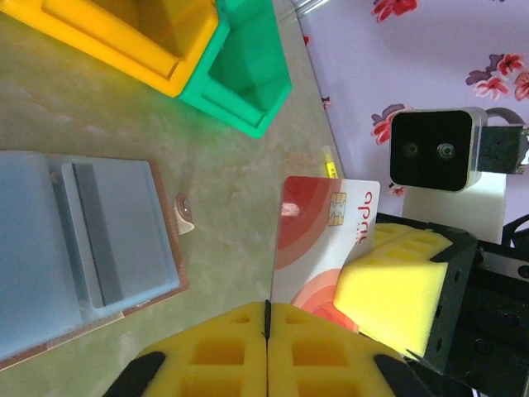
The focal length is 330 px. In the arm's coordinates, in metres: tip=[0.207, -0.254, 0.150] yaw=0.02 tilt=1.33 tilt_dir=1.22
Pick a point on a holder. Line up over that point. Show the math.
Holder: pixel (83, 240)
Where the gripper would land: (268, 299)
Gap right in the image ≈ -0.003 m
Gap up in the image ≈ 0.055 m
Image right, in the arm's axes = (cos(yaw), sin(yaw)) = (cos(0.02), sin(0.02)) = (1.000, 0.020)
Image up, in the arm's axes = (-sin(yaw), cos(yaw)) = (-0.020, 1.000)
Move = gap right × image right + gap up × image up = -0.003 × (1.000, 0.020) + 0.055 × (-0.020, 1.000) = (-0.004, 0.055) m
Goal = tip + move = (0.207, -0.254) + (-0.004, 0.055) = (0.203, -0.199) m
Length of the move = √((-0.004)² + 0.055²) = 0.055 m
Already lined up (within 0.02 m)? 0.055 ≥ 0.02, so no
